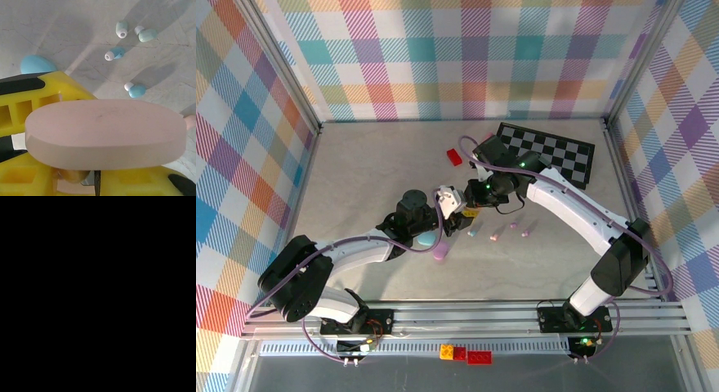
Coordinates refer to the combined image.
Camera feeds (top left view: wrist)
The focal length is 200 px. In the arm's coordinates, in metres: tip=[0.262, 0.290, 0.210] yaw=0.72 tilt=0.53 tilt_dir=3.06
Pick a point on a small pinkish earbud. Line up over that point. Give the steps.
Small pinkish earbud: at (73, 176)
Where the gripper would land: (75, 154)
Error right in the image: about 0.004 m
Error up in the image: about -0.003 m
Image right, in the arm's axes = (cos(yaw), sin(yaw)) = (cos(0.72), sin(0.72)) = (0.752, 0.659)
Image up, in the arm's axes = (-sin(yaw), cos(yaw)) = (-0.659, 0.752)
Move = error right * image right + error up * image up = 0.004 * (0.752, 0.659) + (-0.003) * (-0.659, 0.752) = (0.005, 0.000) m
Target = tip + move = (0.262, 0.290) + (0.005, 0.000) = (0.267, 0.290) m
Length of the move = sqrt(0.005^2 + 0.000^2) = 0.005 m
Lined up before the move (within 0.02 m)? 0.005 < 0.02, so yes
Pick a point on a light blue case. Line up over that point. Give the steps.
Light blue case: at (36, 64)
Where the gripper would land: (75, 154)
Error right in the image: about -0.131 m
Error up in the image: about 0.042 m
Image right, in the arm's axes = (cos(yaw), sin(yaw)) = (cos(0.72), sin(0.72)) = (0.752, 0.659)
Image up, in the arm's axes = (-sin(yaw), cos(yaw)) = (-0.659, 0.752)
Move = error right * image right + error up * image up = -0.131 * (0.752, 0.659) + 0.042 * (-0.659, 0.752) = (-0.126, -0.055) m
Target = tip + move = (0.262, 0.290) + (-0.126, -0.055) = (0.136, 0.235) m
Length of the move = sqrt((-0.126)^2 + (-0.055)^2) = 0.137 m
Lined up before the move (within 0.02 m)? 0.137 >= 0.02, so no
